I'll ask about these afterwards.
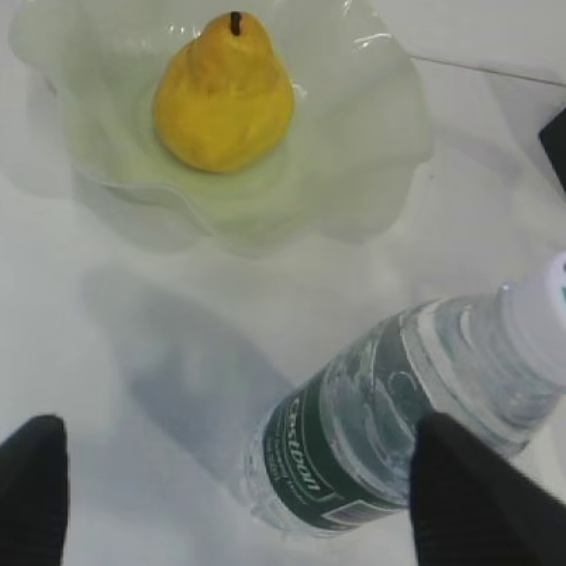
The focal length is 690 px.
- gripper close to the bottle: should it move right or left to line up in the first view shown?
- Right.
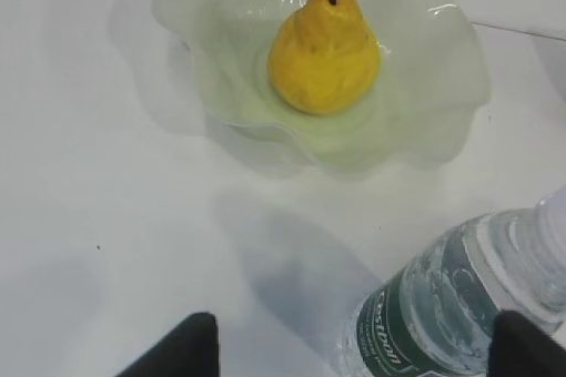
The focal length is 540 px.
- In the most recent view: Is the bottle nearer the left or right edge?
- Right.
